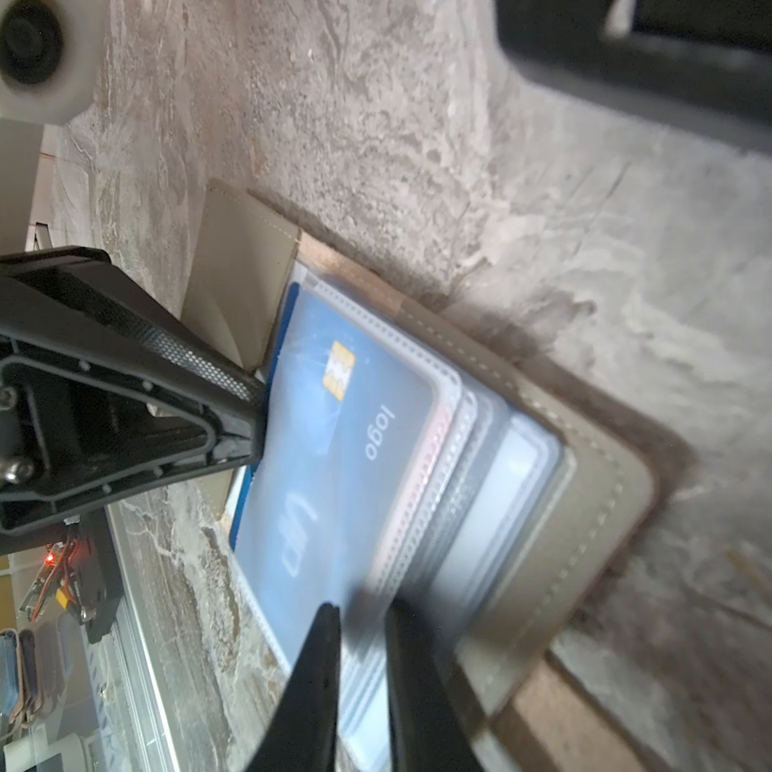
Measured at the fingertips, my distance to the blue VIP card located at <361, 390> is two inches.
